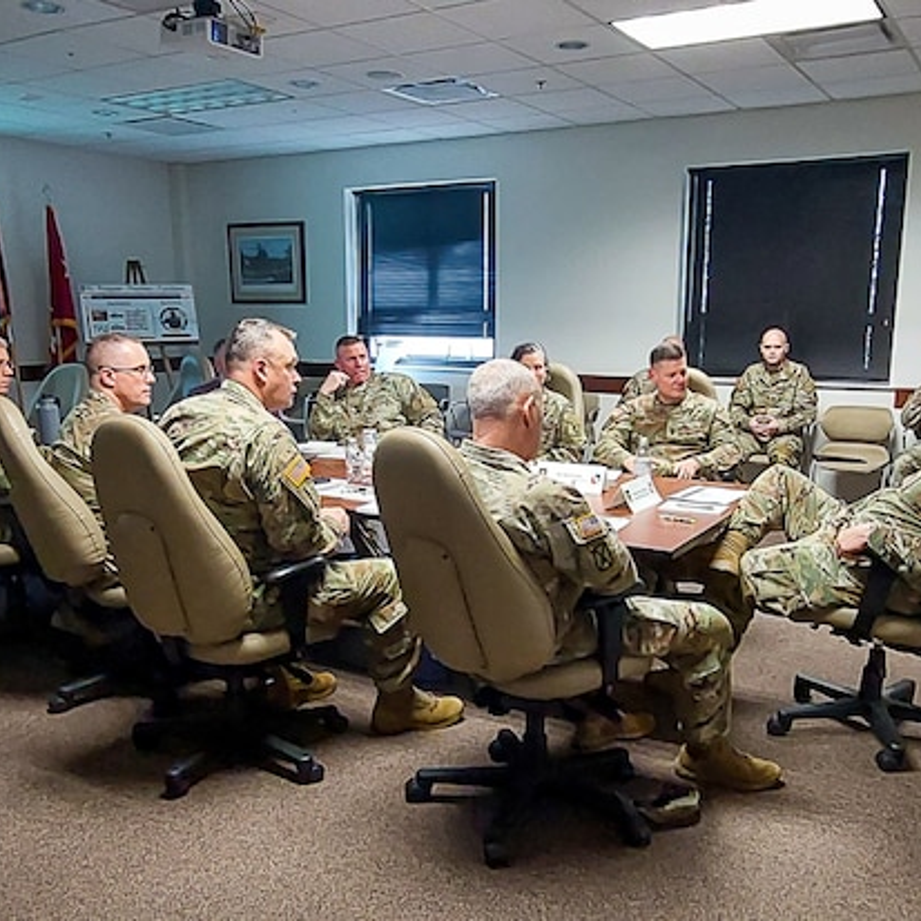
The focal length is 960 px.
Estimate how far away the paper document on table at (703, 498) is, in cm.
316.0
